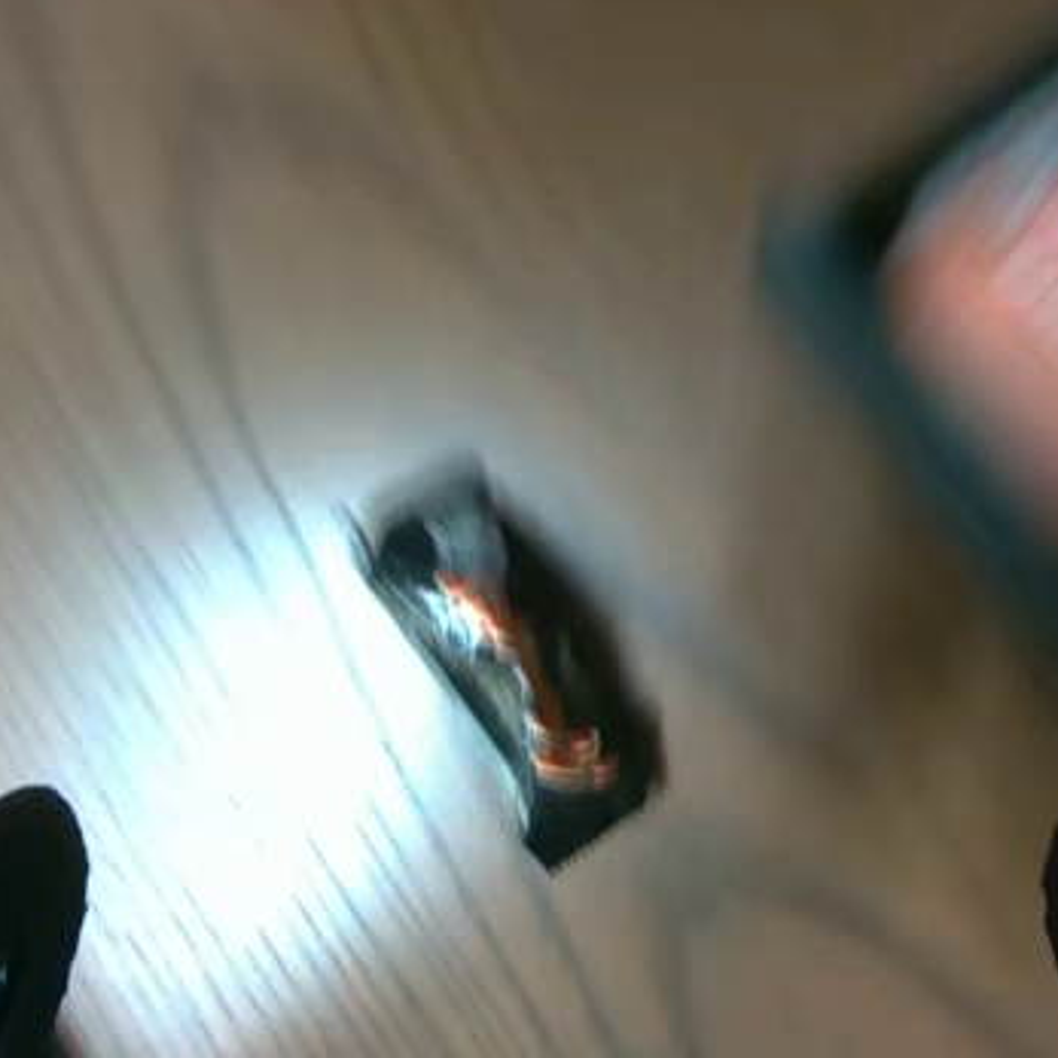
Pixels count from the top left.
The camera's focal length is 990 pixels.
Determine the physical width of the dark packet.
About 35 millimeters

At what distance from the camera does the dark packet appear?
About 201 millimeters

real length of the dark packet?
About 86 millimeters

